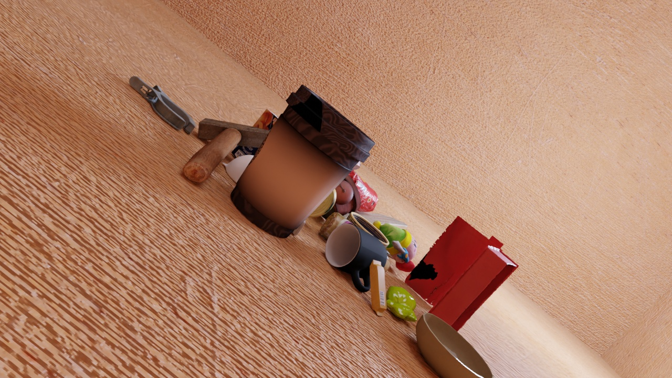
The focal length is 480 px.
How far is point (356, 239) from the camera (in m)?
0.993
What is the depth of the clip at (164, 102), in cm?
96.6
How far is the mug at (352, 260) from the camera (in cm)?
90.7
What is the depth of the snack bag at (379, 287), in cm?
85.9
